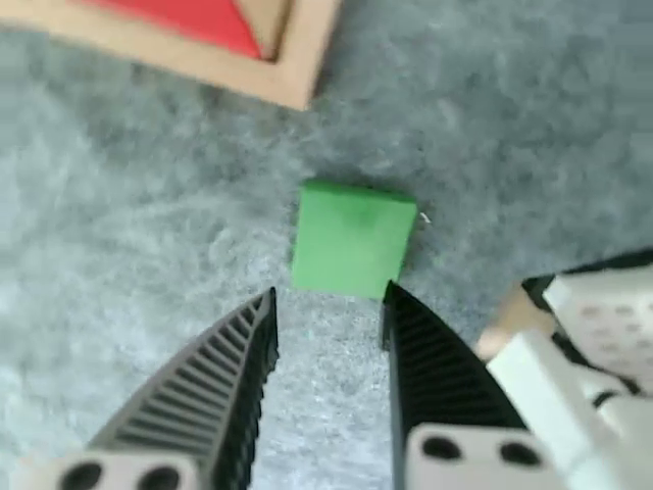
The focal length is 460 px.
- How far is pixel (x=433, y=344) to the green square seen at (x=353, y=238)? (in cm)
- Approx. 5.4 cm.
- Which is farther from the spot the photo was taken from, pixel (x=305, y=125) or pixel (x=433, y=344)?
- Pixel (x=305, y=125).
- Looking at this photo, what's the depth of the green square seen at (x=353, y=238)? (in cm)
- Approx. 14.9 cm.
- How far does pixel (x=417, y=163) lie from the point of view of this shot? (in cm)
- Approx. 14.6 cm.
